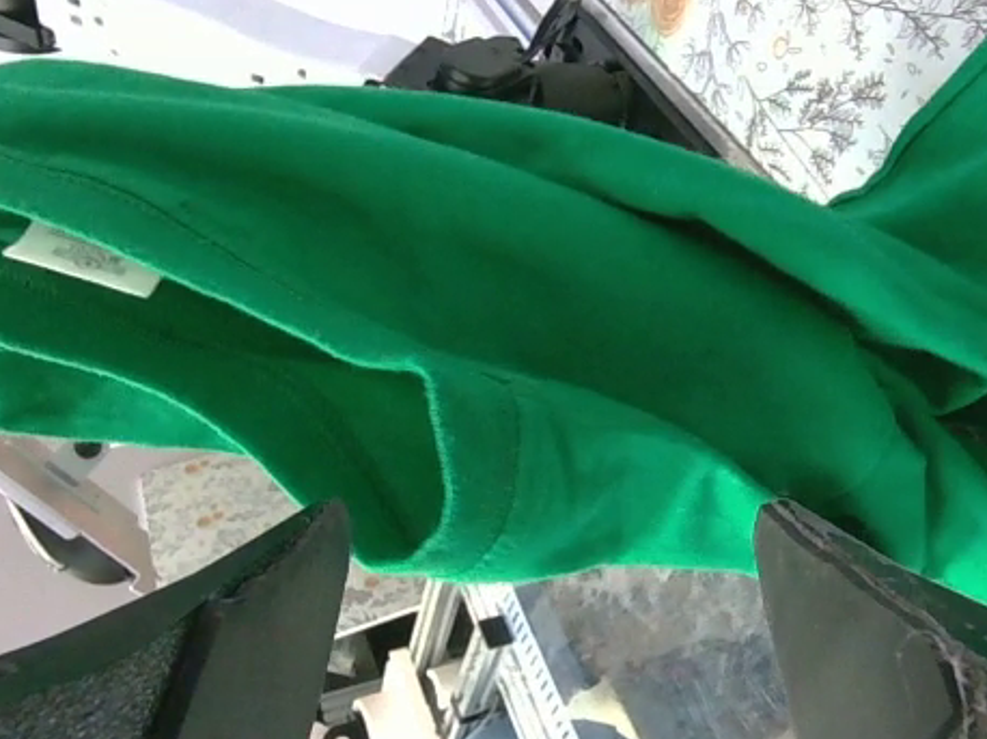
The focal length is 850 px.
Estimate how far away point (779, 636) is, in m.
0.132
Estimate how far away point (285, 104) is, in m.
0.222
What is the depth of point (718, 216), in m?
0.228
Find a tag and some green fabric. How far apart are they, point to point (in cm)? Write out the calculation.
Tag: pixel (46, 248), depth ≈ 18.5 cm
Green fabric: pixel (554, 341), depth ≈ 21.9 cm
Difference in the image plane ≈ 11.4 cm
Depth difference = 21.9 - 18.5 = 3.4 cm
Straight-line distance = √(difference in the image plane² + depth difference²) = √(11.4² + 3.4²) = 11.9 cm
